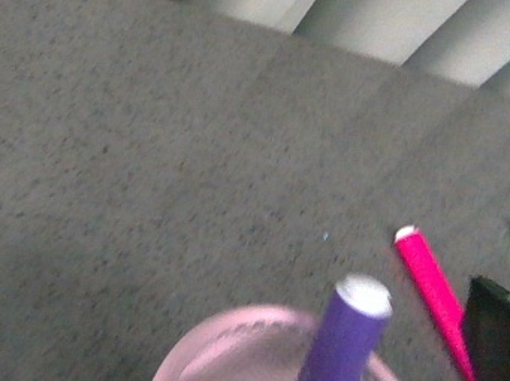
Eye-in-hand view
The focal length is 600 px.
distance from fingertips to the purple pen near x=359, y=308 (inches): 1.3
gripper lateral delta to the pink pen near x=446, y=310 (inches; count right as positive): 6.0
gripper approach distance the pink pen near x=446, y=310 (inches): 7.1
